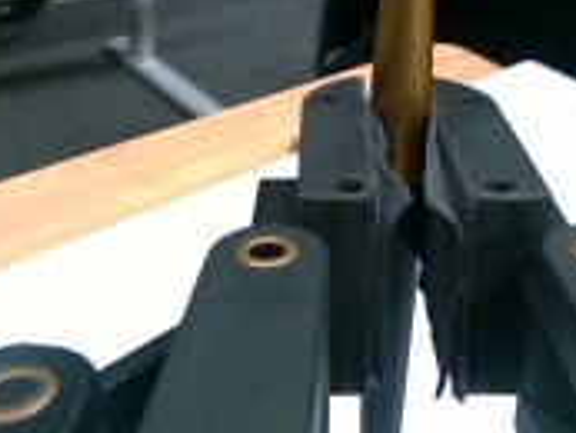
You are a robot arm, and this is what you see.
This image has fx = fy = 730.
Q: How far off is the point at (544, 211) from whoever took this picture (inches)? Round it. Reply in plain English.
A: The point at (544, 211) sits 3 inches from the camera.
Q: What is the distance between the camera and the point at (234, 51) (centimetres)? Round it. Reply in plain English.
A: The estimated depth of the point at (234, 51) from the camera is 212 centimetres.
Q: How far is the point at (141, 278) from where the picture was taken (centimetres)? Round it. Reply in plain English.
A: In this image, the depth of the point at (141, 278) is roughly 39 centimetres.
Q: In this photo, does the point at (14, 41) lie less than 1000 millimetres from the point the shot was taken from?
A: No.
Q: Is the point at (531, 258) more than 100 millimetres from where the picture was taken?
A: No.
